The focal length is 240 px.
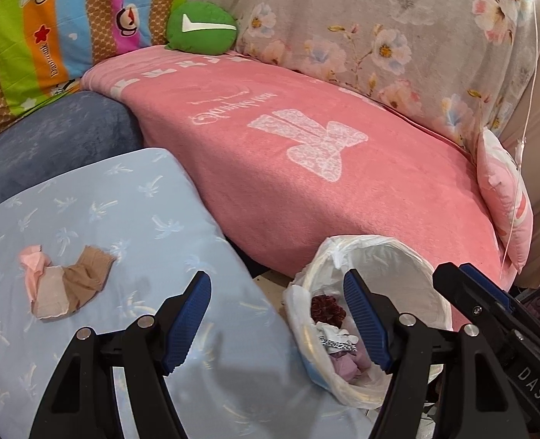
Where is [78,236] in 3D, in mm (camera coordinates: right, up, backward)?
(-278, -27, -259)

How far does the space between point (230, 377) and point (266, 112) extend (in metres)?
0.515

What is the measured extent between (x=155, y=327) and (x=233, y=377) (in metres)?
0.178

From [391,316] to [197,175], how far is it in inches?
18.89

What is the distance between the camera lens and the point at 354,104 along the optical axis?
0.693 m

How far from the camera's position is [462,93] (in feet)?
1.790

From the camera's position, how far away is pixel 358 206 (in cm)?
36.0

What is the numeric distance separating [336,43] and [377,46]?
16.4cm

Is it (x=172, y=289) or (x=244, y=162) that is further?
(x=244, y=162)

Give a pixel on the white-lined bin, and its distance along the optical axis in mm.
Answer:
(408, 268), 337 mm

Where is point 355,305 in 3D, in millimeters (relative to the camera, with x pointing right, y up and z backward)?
(39, -39, -98)

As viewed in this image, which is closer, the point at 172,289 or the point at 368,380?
the point at 172,289

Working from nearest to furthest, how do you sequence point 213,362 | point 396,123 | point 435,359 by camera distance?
point 435,359 → point 213,362 → point 396,123

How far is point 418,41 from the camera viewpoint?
1.706ft

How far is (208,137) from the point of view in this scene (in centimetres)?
42.1

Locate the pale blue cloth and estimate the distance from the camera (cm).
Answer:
(150,210), 32.1 cm

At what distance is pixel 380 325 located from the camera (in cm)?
7.5

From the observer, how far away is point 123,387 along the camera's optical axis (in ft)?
0.533

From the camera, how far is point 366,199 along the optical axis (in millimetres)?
376
